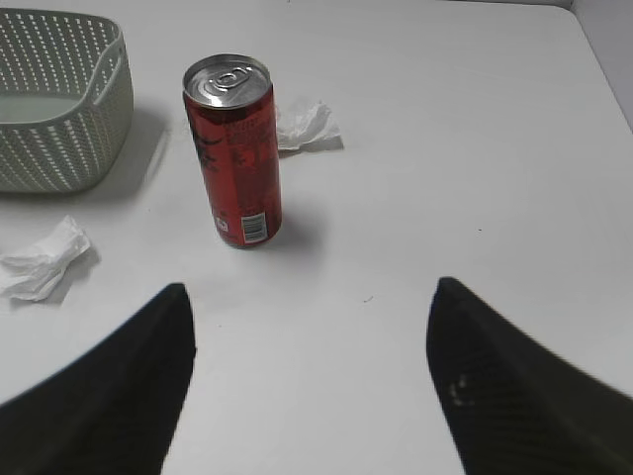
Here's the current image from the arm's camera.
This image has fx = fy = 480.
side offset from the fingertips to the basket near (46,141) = left: 19 cm
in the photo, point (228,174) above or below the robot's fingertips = above
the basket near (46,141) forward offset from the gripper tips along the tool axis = 26 cm
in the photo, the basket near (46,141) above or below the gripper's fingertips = above
